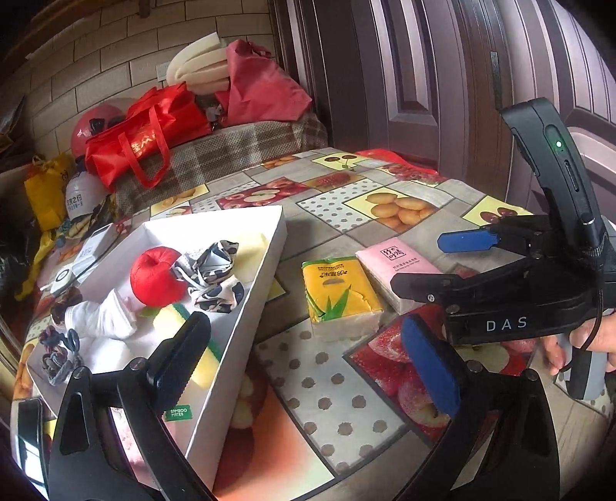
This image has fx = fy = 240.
The surface at (428,119) sits 61 cm from the camera.
The surface at (436,266) has a depth from the camera of 22 cm.
Comparing the surface at (296,130) with the surface at (408,421), the nearer to the camera is the surface at (408,421).
